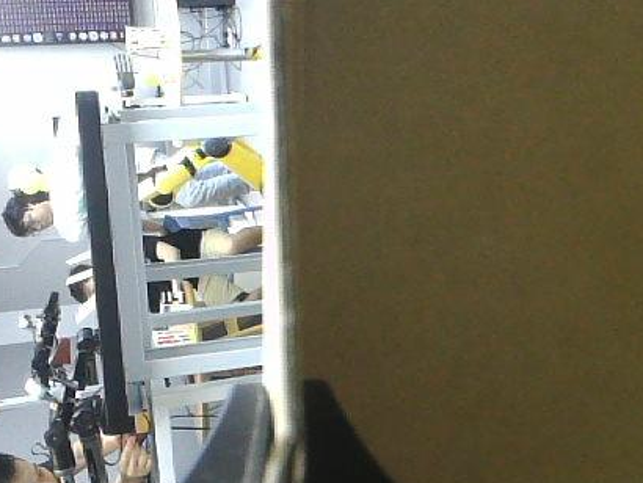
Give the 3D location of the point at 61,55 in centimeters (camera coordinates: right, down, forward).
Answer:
(-158.7, -114.0, 466.6)

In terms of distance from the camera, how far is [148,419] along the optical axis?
1.957 metres

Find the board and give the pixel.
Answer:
[530,212]

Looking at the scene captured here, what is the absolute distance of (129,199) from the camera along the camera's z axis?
5.511 feet

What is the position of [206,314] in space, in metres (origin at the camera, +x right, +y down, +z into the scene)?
(-0.380, 0.241, 2.536)

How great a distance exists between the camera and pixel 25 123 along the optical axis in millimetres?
4753

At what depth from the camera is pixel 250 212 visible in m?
3.706

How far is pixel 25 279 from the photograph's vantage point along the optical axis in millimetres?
5113

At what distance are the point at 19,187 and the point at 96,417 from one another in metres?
1.760

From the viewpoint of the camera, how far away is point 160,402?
1937 mm

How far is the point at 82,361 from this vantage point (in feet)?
6.618

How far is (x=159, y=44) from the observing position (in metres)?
3.069

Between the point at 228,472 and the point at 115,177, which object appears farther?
the point at 115,177

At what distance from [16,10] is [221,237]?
6.880 feet

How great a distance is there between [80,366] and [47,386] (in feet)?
0.331

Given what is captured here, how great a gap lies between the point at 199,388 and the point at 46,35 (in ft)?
10.969

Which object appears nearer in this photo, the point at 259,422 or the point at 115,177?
the point at 259,422

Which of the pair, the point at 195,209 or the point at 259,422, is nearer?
the point at 259,422
